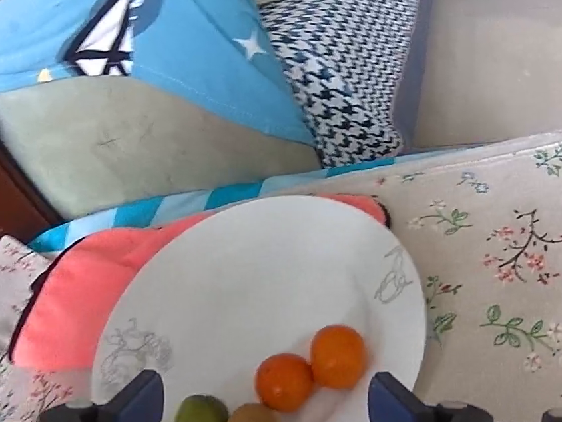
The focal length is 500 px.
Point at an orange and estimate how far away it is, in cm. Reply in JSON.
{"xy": [283, 377], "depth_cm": 23.4}
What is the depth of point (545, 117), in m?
0.786
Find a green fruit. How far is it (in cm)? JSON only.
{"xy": [202, 416], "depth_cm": 23.6}
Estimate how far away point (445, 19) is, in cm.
117.6
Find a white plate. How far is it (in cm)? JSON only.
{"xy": [246, 287], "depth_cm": 31.5}
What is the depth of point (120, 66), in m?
0.363
